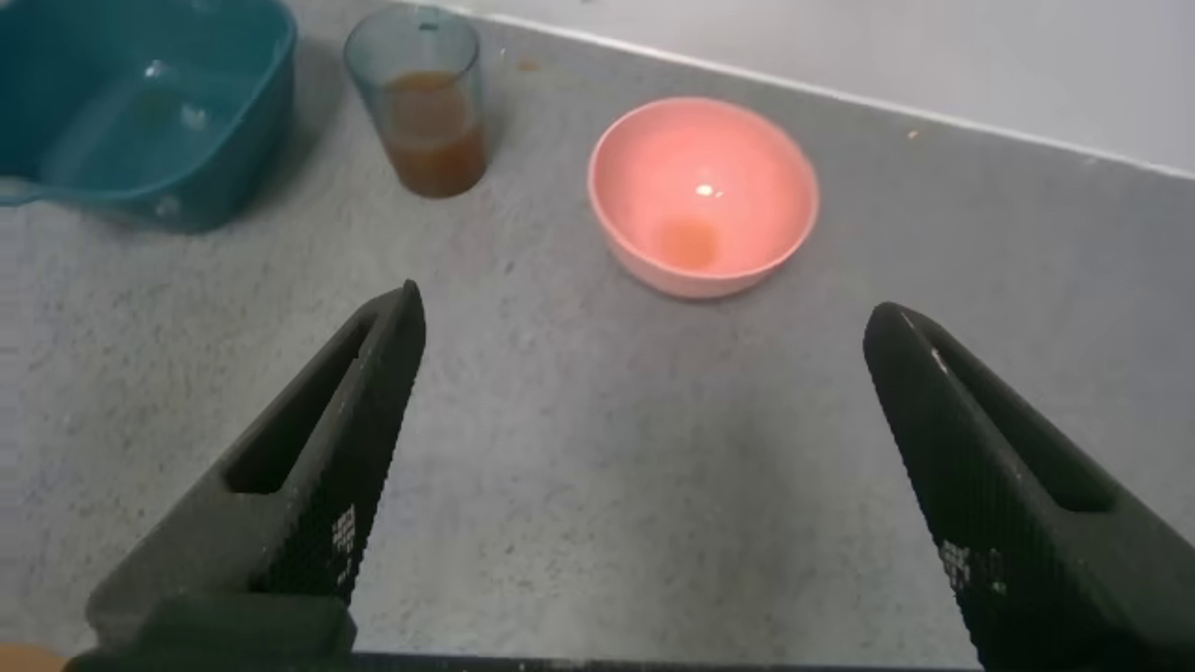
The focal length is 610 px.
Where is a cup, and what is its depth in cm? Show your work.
Position in the image: (413, 47)
Opposite edges: (374, 122), (480, 74)
Size in the image = √((480 - 374)² + (122 - 74)²) = 116 px
Actual size ≈ 7.5 cm
Distance = focal length × actual size / size in the image = 610 × 7.5 / 116 = 39.4 cm
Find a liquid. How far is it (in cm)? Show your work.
Position in the image: (437, 139)
Opposite edges: (387, 134), (482, 134)
Size in the image = 482 - 387 = 95 px
Actual size ≈ 6.5 cm
Distance = focal length × actual size / size in the image = 610 × 6.5 / 95 = 41.7 cm
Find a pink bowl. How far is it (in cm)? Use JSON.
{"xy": [702, 180], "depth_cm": 45.5}
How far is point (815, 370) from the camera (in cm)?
41.6
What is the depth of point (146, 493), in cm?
36.1
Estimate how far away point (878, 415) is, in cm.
40.3
